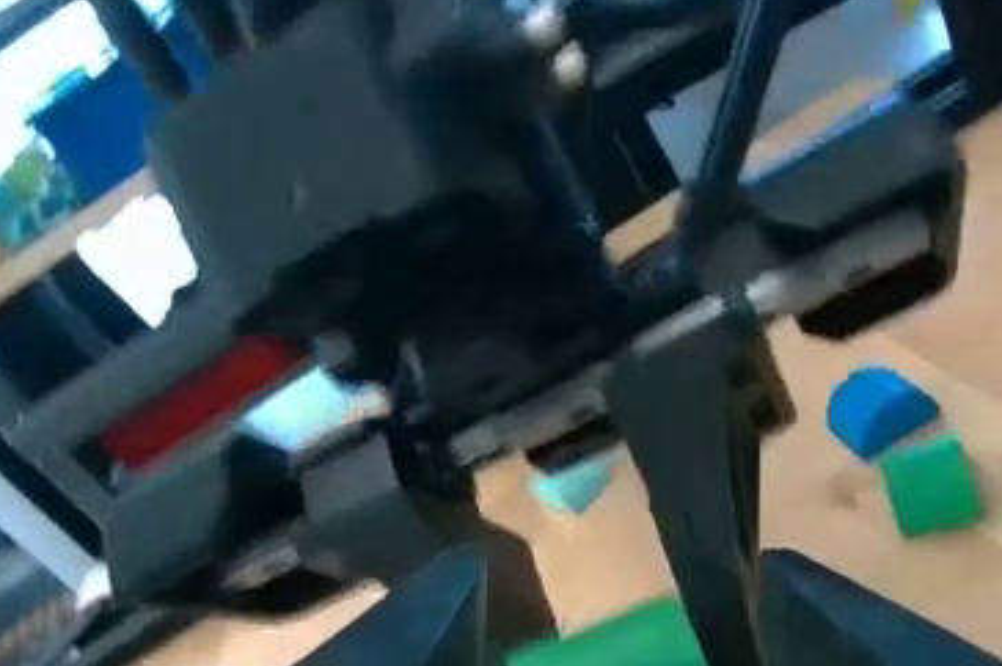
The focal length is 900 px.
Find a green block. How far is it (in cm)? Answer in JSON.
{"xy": [929, 471], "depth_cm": 32.3}
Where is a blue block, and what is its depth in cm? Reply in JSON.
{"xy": [879, 408], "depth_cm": 36.3}
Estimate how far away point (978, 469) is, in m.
0.34
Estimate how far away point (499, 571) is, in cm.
18.6
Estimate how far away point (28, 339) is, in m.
2.30
